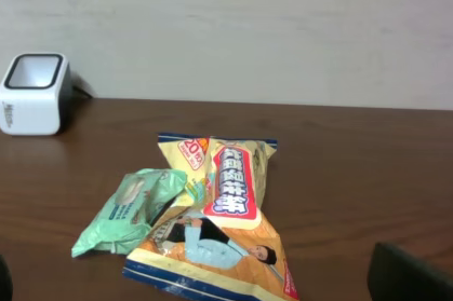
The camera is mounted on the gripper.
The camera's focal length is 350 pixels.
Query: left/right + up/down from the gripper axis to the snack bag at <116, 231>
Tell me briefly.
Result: Move 5.7 cm left and 11.3 cm down.
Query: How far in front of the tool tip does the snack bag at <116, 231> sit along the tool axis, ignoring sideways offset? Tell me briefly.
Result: Around 17.2 cm to go.
